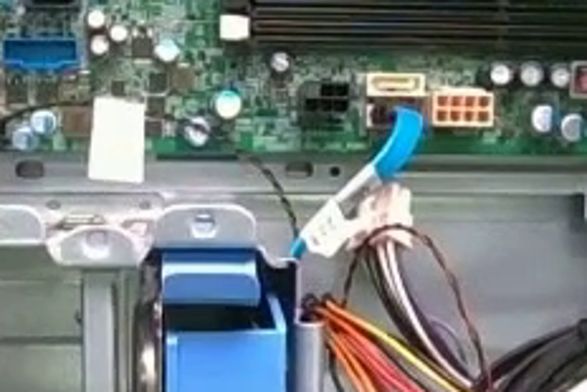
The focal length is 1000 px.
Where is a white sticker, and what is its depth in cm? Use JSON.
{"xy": [115, 120], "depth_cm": 25.7}
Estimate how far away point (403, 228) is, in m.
0.305
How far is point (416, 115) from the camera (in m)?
0.275
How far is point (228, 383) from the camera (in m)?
0.173
